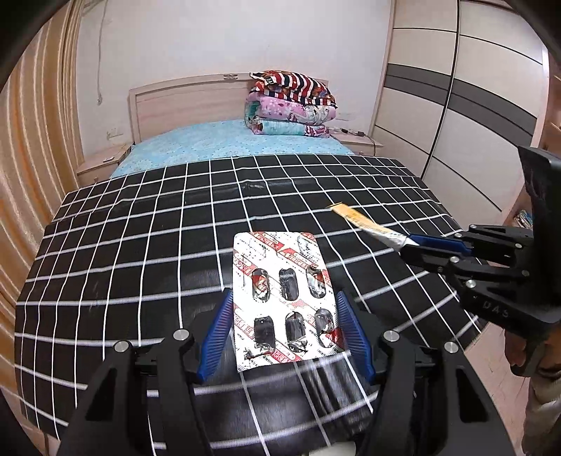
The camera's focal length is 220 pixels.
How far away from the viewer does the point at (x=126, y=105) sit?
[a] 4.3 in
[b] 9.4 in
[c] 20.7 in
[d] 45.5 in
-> d
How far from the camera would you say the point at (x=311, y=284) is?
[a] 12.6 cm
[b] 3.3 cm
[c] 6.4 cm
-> a
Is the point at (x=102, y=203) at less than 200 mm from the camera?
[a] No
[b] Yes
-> a
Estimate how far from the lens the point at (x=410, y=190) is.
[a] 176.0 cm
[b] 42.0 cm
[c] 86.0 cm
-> b
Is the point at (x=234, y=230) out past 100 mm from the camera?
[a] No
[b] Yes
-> b
